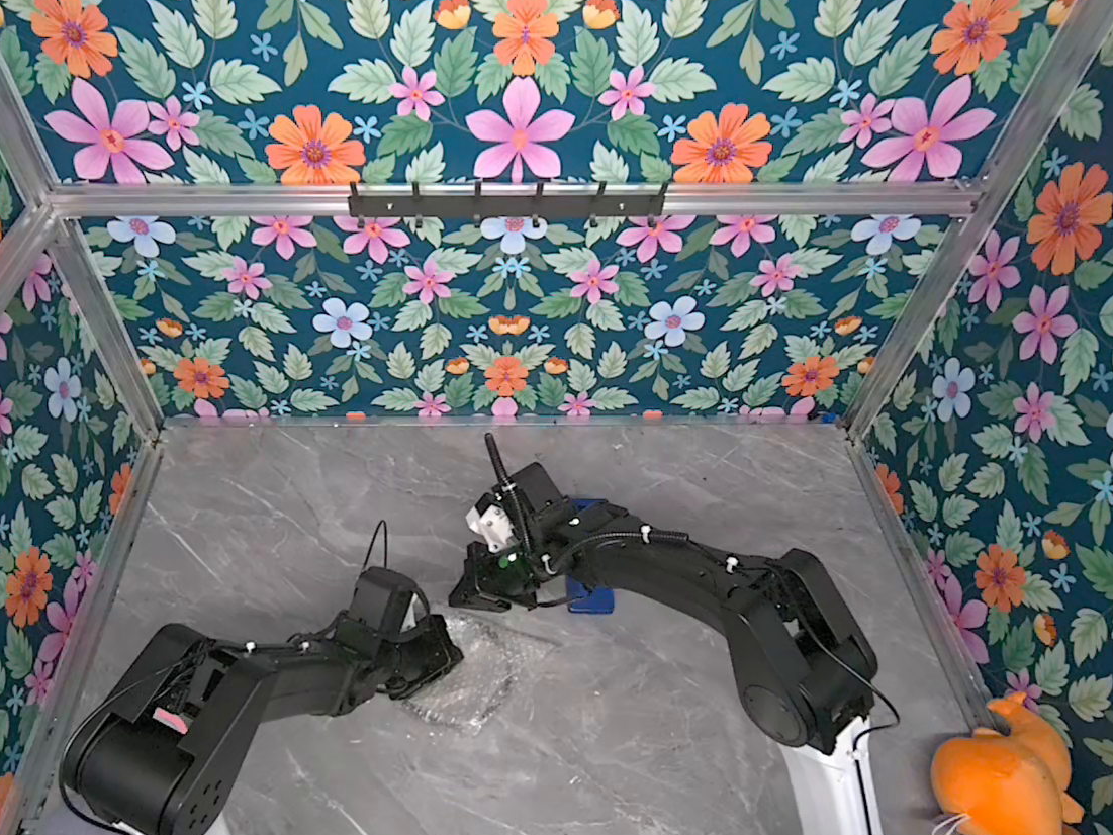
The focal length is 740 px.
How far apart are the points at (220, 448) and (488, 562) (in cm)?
55.8
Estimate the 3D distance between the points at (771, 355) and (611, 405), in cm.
26.2
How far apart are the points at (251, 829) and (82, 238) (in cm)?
79.5
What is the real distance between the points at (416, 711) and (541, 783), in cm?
16.8
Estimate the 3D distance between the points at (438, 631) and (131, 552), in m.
0.503
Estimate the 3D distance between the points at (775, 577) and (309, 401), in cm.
85.1
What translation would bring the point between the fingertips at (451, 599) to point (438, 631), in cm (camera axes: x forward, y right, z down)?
-8.8, -1.3, 2.3
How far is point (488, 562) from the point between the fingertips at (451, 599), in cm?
10.2
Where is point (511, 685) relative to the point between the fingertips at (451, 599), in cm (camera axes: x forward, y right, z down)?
-2.6, 7.5, 10.3
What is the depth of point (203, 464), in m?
1.167
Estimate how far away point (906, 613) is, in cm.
101.0
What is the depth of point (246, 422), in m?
1.258
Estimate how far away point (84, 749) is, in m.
0.483
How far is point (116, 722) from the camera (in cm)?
49.5
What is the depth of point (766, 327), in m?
1.128
